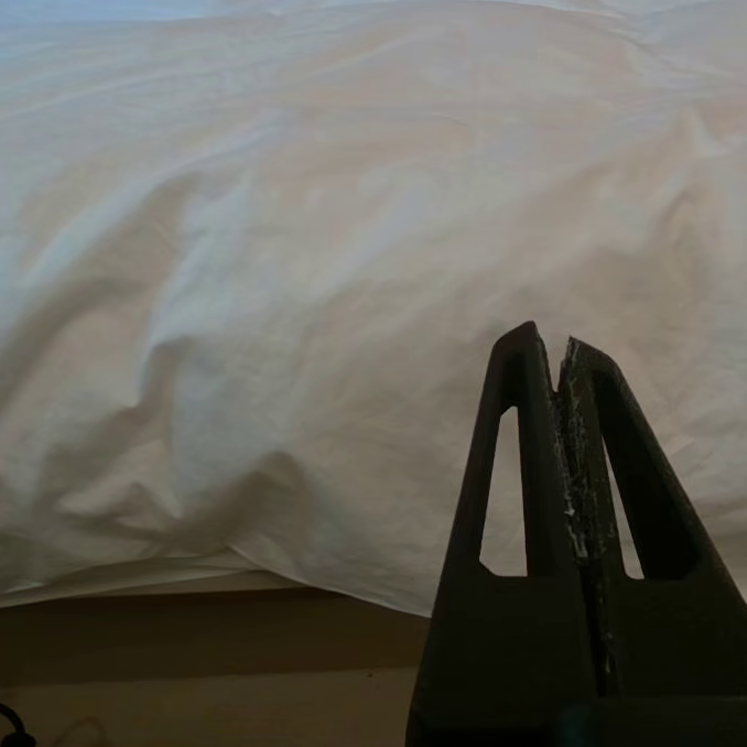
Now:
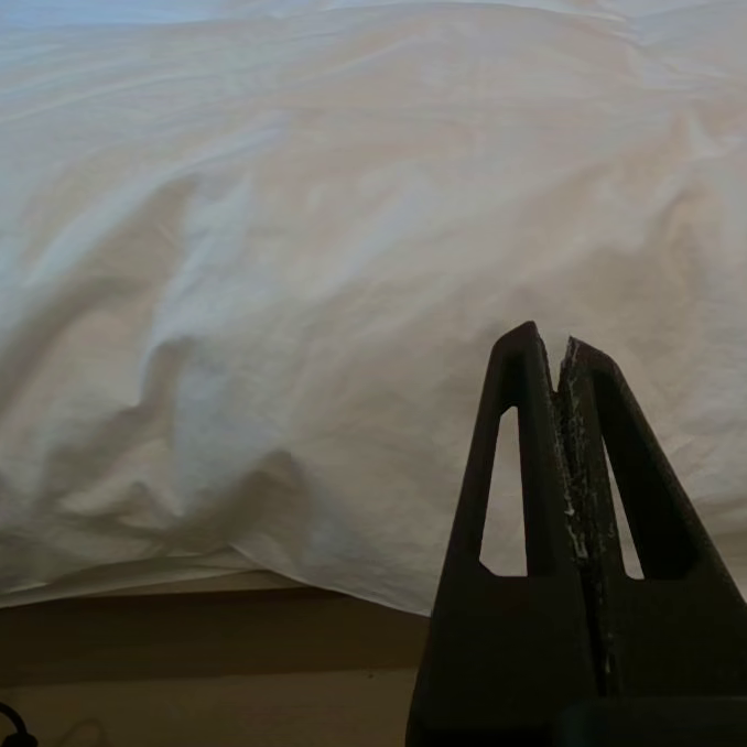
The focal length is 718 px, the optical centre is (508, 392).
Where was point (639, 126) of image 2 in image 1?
[640, 125]
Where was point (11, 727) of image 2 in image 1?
[10, 727]
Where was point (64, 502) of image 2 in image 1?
[62, 503]
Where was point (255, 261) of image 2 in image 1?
[254, 261]
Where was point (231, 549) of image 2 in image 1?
[230, 550]
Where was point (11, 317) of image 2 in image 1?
[9, 317]
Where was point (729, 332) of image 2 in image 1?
[730, 332]
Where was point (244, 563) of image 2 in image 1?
[243, 564]
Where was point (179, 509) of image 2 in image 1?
[177, 510]
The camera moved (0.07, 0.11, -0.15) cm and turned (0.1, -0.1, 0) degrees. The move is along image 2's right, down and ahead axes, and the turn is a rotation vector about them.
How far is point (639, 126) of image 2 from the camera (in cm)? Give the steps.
Match in image 1: (640, 125)
Lens distortion: small
Without the rotation = (640, 125) rotated by (-0.1, 0.1, 0) degrees = (641, 126)
Parallax in x = 641 - 639 = 2 px, too small to triangulate
Estimated depth ≈ 44.2 cm
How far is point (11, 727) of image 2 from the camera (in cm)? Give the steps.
Match in image 1: (10, 727)
Lens distortion: small
Without the rotation = (10, 727) rotated by (-0.1, 0.1, 0) degrees = (11, 728)
Parallax in y = 728 - 727 = 1 px, too small to triangulate
Estimated depth ≈ 77.0 cm
